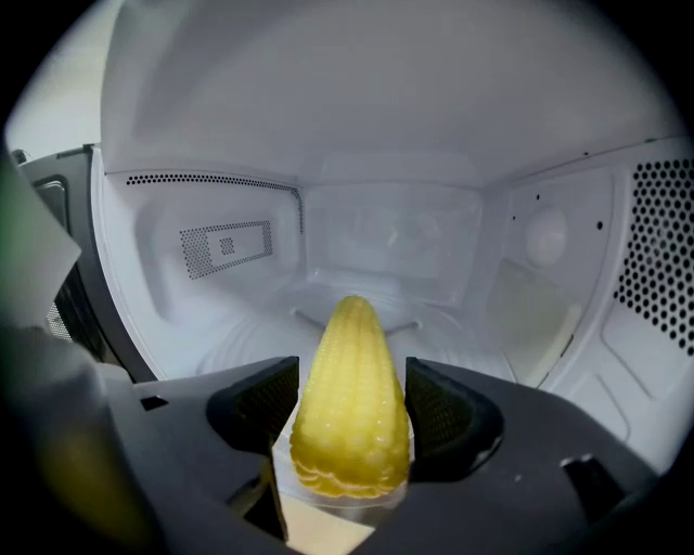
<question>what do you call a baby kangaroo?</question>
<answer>a joey</answer>
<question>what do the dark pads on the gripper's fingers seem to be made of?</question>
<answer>black rubber or plastic</answer>
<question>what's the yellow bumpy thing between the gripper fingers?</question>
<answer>a corn cob</answer>
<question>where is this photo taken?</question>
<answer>it's looking into the inside of an open microwave.</answer>
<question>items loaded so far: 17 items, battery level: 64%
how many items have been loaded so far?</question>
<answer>17 items</answer>
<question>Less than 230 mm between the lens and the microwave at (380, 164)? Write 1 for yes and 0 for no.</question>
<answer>1</answer>
